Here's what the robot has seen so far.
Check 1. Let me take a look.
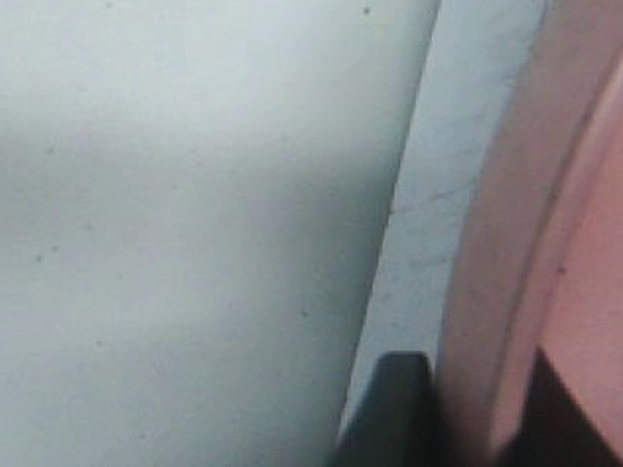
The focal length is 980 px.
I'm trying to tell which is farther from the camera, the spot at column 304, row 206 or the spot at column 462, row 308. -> the spot at column 304, row 206
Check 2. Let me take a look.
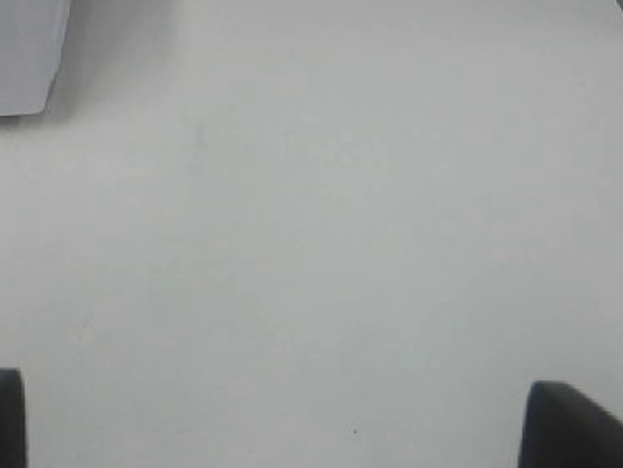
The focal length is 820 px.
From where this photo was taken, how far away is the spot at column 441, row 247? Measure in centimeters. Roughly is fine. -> 46 centimetres
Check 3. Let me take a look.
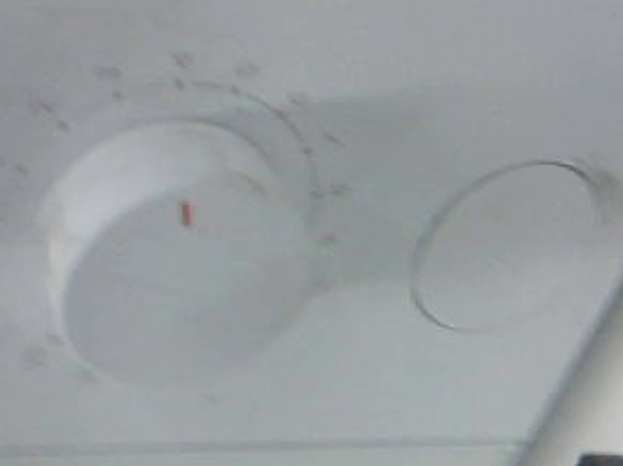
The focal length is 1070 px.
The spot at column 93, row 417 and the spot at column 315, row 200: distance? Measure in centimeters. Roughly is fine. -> 5 centimetres
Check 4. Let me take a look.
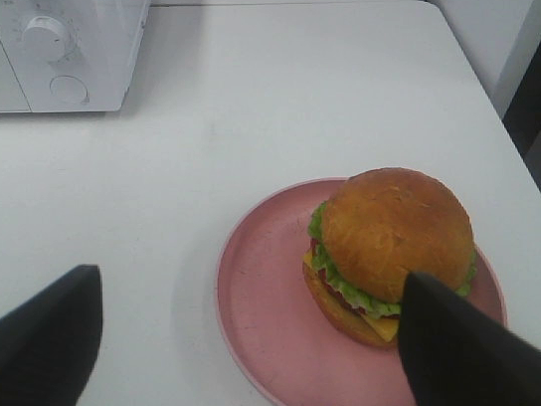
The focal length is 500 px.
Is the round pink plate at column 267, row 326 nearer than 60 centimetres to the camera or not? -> yes
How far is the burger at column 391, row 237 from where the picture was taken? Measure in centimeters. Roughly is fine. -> 31 centimetres
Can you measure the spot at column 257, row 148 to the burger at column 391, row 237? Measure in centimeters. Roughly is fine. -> 22 centimetres
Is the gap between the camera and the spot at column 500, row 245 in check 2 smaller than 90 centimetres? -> yes
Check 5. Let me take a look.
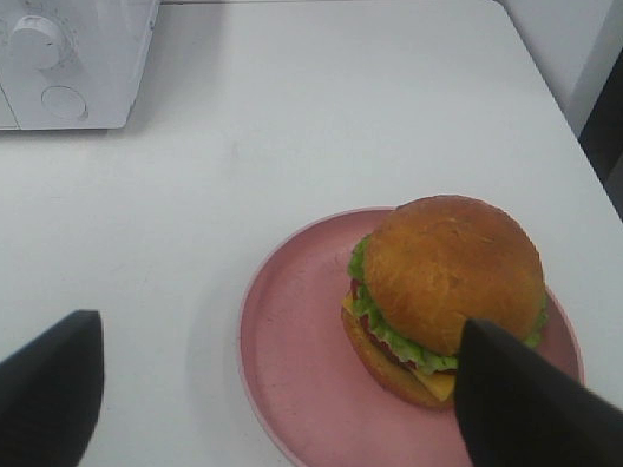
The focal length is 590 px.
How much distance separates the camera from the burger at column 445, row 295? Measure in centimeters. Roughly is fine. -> 31 centimetres
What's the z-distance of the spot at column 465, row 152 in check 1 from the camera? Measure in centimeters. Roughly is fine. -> 17 centimetres
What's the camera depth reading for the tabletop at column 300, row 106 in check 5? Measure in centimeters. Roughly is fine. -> 56 centimetres
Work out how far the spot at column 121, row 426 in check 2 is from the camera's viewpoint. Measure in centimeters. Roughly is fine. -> 39 centimetres
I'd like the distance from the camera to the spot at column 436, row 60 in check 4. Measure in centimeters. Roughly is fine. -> 60 centimetres
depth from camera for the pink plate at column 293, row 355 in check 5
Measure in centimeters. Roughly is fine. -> 38 centimetres
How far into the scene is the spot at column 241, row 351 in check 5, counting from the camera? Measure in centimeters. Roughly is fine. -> 37 centimetres
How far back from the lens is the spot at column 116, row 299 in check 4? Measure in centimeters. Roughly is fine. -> 39 centimetres
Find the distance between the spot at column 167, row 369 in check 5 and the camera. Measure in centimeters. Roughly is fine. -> 38 centimetres
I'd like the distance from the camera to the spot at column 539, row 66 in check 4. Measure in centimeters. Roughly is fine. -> 55 centimetres
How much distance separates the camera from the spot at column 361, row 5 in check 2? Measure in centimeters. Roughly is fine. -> 61 centimetres
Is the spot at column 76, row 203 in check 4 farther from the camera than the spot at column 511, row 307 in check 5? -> yes
